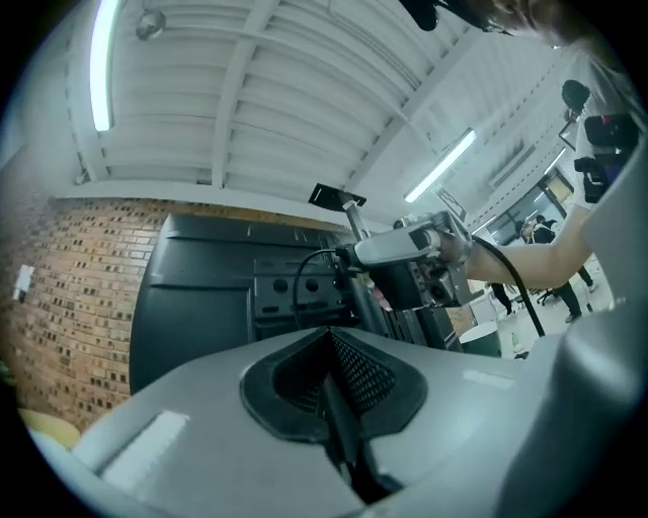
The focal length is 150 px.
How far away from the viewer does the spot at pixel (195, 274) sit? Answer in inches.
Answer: Close to 11.1 inches.
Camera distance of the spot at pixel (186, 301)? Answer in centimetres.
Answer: The spot at pixel (186, 301) sits about 24.3 centimetres away.
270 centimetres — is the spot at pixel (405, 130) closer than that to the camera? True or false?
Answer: true
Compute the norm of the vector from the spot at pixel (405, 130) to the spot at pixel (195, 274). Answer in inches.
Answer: Roughly 74.3 inches in a straight line.
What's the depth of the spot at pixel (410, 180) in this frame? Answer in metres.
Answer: That's 1.878 metres.
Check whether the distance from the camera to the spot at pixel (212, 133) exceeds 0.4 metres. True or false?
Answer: true
